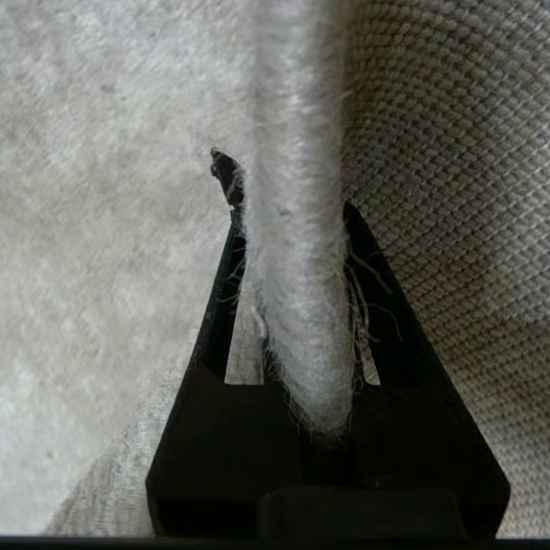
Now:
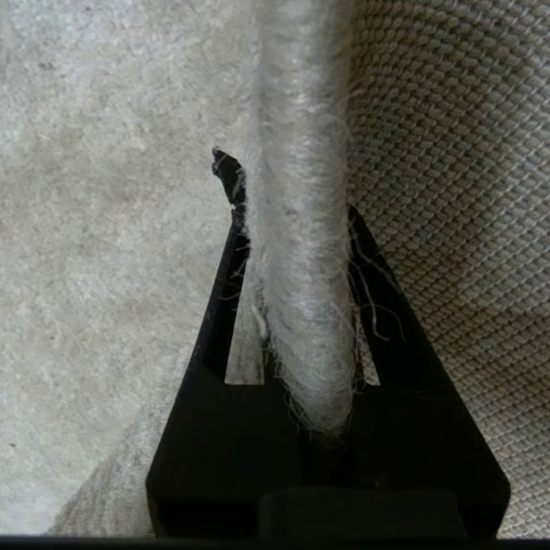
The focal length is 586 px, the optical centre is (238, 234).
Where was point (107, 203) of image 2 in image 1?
[160, 223]
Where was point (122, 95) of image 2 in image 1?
[182, 118]
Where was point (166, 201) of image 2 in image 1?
[220, 223]
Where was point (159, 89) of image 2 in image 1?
[219, 114]
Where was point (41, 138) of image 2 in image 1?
[98, 158]
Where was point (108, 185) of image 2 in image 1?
[163, 206]
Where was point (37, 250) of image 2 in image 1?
[87, 266]
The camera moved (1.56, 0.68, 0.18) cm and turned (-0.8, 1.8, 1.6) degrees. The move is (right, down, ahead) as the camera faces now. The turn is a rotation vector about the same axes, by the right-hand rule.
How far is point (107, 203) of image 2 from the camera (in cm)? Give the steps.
In image 1: (160, 223)
Lens distortion: small
Without the rotation = (160, 223) rotated by (0.8, -1.8, -1.6) degrees = (141, 217)
Parallax in x = 141 - 107 = 34 px
Pixels from centre = 141 - 238 = -97 px
Depth = (focal length × move right - pixels from centre × move ahead) / parallax = (586 × 1.56 - (-97) × 0.18) / 34 = (914.16 - (-17.46)) / 34 = 931.62 / 34 = 27.4 cm
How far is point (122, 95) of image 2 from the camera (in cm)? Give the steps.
In image 1: (182, 118)
Lens distortion: small
Without the rotation = (182, 118) rotated by (0.8, -1.8, -1.6) degrees = (160, 111)
Parallax in x = 160 - 122 = 38 px
Pixels from centre = 160 - 238 = -78 px
Depth = (focal length × move right - pixels from centre × move ahead) / parallax = (586 × 1.56 - (-78) × 0.18) / 38 = (914.16 - (-14.04)) / 38 = 928.2 / 38 = 24.4 cm
